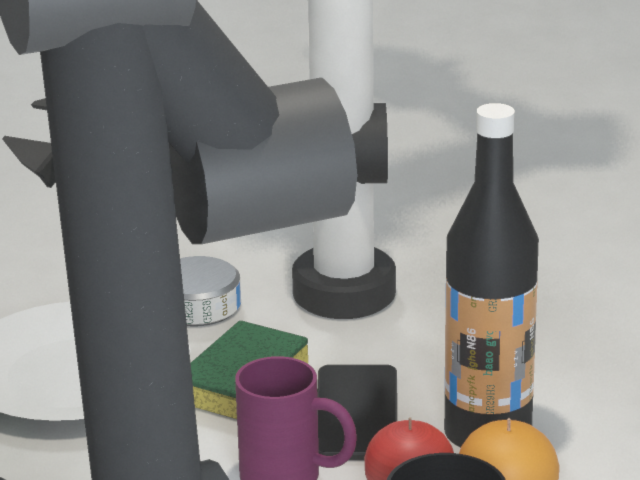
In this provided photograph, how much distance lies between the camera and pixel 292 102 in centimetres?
136.5

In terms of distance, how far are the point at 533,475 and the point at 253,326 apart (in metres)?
0.37

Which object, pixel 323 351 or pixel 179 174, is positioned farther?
pixel 323 351

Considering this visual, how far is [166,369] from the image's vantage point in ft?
4.40

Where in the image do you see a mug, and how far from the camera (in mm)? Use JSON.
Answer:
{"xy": [284, 421], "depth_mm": 1644}

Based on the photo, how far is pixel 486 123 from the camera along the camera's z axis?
5.293 ft

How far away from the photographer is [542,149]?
7.446 ft

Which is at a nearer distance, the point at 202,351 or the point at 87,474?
the point at 87,474

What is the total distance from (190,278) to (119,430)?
599 mm

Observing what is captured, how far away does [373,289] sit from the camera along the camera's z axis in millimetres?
1927

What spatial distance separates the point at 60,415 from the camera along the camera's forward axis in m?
1.76

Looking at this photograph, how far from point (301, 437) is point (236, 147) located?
0.39m

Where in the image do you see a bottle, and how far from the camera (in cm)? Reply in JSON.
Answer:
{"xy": [490, 291], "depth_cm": 165.5}

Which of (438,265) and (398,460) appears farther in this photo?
(438,265)

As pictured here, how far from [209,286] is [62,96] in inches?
26.20

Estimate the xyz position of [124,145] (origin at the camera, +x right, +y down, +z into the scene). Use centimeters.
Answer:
(-12.3, -6.0, 128.2)

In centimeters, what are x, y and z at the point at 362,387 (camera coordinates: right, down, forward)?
(3.8, 13.1, 181.0)

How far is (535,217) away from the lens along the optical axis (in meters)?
2.12

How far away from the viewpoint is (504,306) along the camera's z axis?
5.452 ft
